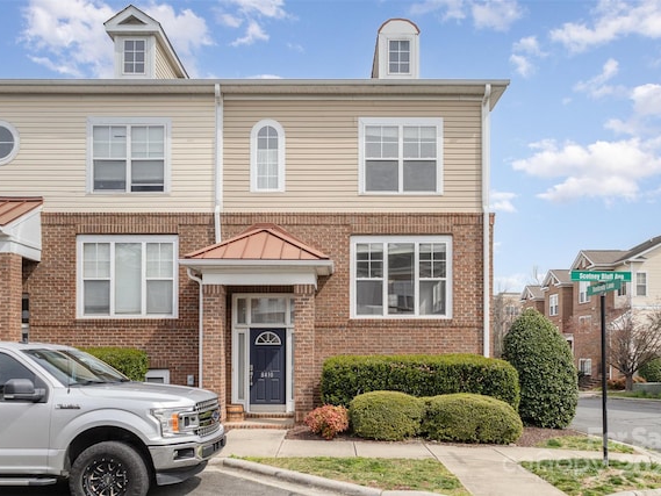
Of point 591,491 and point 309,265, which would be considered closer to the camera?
point 591,491

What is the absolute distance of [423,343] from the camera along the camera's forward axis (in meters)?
14.7

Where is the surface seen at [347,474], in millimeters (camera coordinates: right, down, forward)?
(246, 3184, 9084)

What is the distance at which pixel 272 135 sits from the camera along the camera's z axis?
1521 centimetres

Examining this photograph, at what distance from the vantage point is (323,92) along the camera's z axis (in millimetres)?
15064

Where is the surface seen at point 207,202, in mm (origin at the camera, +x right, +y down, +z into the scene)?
(-2851, -1049, 14993)

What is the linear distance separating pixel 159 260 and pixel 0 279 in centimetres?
328

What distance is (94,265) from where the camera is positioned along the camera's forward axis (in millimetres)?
14935

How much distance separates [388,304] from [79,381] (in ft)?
26.8

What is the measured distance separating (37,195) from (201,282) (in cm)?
459

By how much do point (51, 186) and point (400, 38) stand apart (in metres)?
9.18

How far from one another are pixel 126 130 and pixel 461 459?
10.4 meters

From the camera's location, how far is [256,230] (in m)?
14.6

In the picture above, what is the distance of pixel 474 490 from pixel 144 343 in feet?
28.6

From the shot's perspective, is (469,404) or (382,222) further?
(382,222)

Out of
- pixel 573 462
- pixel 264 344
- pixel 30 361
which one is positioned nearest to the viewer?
pixel 30 361

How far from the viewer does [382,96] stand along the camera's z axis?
15.2 m

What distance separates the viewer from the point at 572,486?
872 centimetres

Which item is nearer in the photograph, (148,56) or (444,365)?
(444,365)

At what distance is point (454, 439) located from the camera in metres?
12.0

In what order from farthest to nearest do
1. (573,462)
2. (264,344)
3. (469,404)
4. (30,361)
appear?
(264,344) > (469,404) > (573,462) > (30,361)

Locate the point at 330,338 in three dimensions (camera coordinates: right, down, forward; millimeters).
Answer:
(1, 2064, 14727)

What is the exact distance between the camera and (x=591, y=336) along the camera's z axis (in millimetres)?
37845
